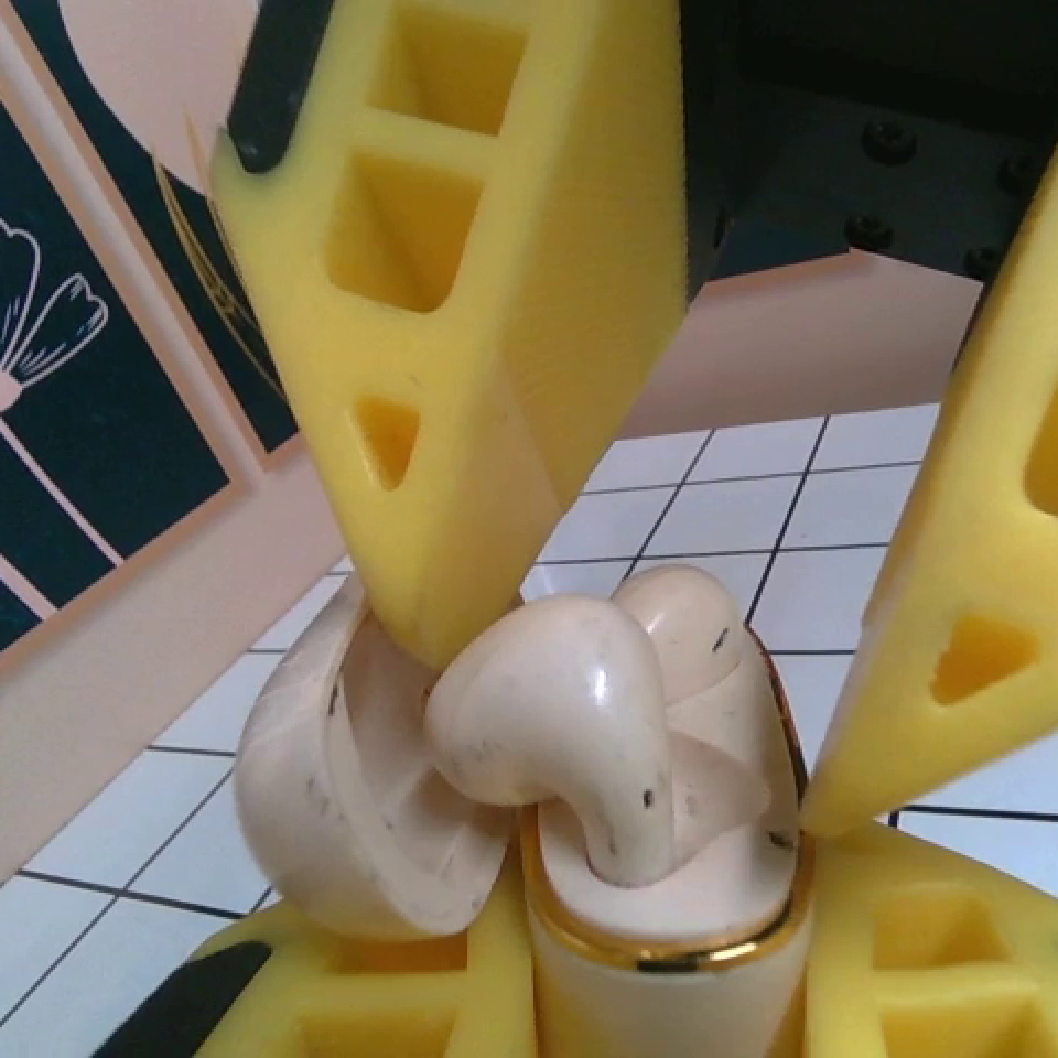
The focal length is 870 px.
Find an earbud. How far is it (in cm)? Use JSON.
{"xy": [571, 739], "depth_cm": 5.9}
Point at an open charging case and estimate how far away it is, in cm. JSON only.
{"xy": [671, 937], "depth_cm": 5.9}
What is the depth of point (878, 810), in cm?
5.5
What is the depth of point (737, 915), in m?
0.060
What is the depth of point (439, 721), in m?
0.062
